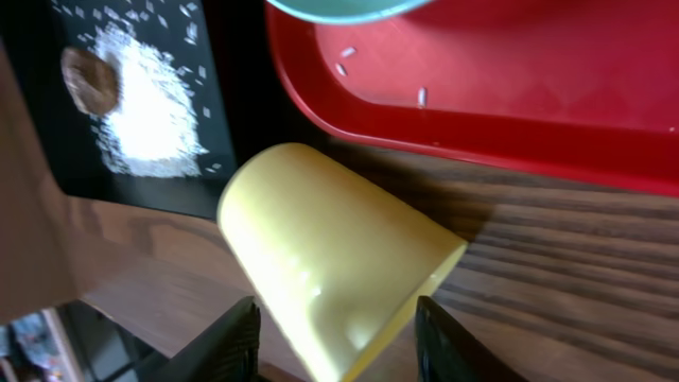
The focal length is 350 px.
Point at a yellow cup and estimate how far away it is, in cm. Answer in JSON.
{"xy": [330, 260], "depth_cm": 10.9}
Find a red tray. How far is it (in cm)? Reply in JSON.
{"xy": [509, 106], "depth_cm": 11.5}
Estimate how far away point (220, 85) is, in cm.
13.9
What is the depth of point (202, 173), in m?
0.233
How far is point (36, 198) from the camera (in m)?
0.495
